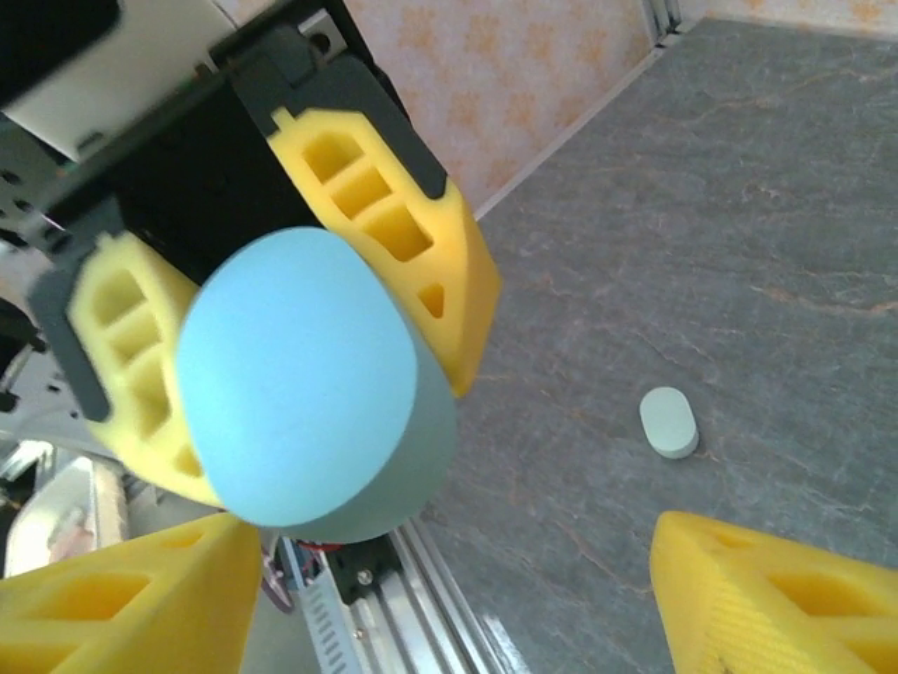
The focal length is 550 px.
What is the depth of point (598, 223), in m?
0.649
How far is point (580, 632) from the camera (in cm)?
42.4
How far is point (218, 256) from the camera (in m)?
0.147
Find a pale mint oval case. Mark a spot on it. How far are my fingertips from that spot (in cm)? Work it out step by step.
Where the fingertips would meet: at (456, 538), depth ≈ 9.3 cm
Pale mint oval case: at (316, 393), depth ≈ 8.0 cm
Ahead = object depth - fingertip depth = 8.0 - 9.3 = -1.3 cm
Right of the fingertips ≈ -2.1 cm
Down from the fingertips ≈ -2.6 cm
Straight-line distance = √(ahead² + right² + down²) = √((-1.3)² + (-2.1)² + (-2.6)²) = 3.6 cm
